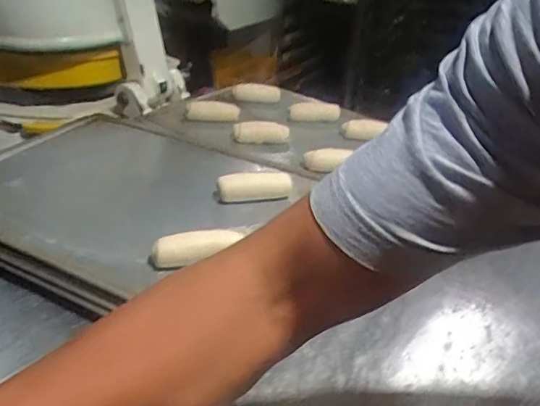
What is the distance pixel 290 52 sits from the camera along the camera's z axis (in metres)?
2.83

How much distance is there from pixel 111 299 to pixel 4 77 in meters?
0.82

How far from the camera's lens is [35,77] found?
990mm

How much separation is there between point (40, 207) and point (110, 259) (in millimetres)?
230

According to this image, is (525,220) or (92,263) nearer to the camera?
(525,220)

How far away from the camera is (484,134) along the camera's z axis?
0.22 meters

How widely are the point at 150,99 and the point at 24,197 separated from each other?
369 mm

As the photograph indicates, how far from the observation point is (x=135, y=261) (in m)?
0.50

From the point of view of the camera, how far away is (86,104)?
3.205 feet

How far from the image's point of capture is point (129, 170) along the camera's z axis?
71.7 cm

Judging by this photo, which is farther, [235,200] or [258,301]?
[235,200]

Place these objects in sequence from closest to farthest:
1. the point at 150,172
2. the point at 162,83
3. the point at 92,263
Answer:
the point at 92,263
the point at 150,172
the point at 162,83

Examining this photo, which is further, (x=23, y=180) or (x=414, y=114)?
(x=23, y=180)

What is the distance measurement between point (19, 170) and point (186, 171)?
236 millimetres

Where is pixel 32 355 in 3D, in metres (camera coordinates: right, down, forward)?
(-0.223, 0.143, 0.447)

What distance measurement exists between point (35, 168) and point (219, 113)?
365 millimetres

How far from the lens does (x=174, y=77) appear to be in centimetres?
100.8

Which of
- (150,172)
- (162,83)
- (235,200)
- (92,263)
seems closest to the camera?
(92,263)

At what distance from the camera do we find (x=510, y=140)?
215mm

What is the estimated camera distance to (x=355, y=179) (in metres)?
0.24

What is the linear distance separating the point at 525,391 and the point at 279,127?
1.811ft

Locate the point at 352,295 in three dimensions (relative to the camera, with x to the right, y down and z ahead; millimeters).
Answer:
(44, 49, 255)

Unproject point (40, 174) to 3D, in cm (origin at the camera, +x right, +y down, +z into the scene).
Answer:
(-33.4, -4.2, 69.4)
